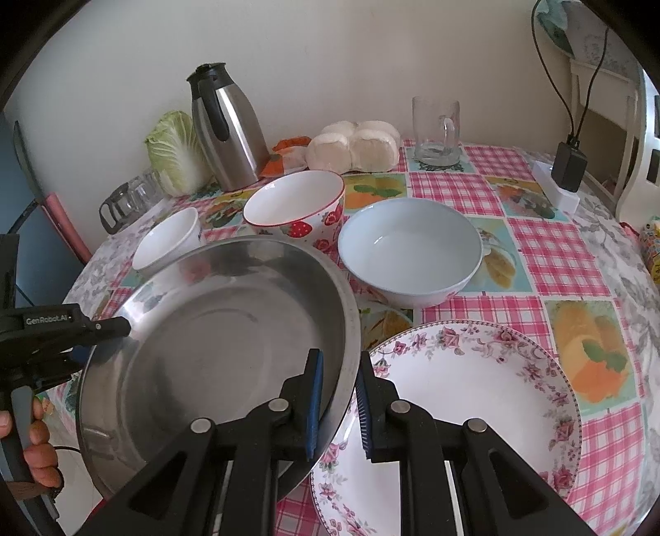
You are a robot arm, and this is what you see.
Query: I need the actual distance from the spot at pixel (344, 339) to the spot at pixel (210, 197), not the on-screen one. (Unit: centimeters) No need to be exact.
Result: They're about 49 cm apart.
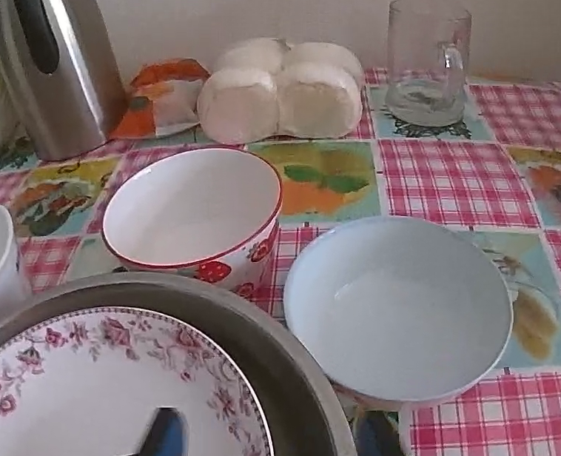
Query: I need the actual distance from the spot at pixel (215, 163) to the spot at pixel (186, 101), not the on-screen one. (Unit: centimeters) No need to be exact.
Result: They're about 17 cm apart.
